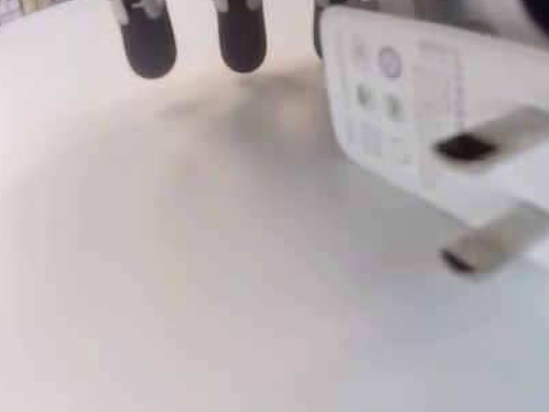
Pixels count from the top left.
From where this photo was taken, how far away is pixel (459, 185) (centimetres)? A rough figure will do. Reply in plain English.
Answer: From the lens, pixel (459, 185) is about 9 cm away.
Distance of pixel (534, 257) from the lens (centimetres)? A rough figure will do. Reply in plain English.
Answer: The distance from the camera to pixel (534, 257) is 9 cm.
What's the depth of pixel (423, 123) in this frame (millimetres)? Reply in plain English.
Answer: Measured from the camera, pixel (423, 123) is 97 mm away.
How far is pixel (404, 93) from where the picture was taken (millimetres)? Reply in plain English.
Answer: Looking through the camera, pixel (404, 93) is about 98 mm away.
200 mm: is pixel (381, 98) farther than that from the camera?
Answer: no
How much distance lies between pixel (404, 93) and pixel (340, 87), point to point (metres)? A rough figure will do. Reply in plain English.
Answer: A string stretched from pixel (404, 93) to pixel (340, 87) would measure 0.02 m.
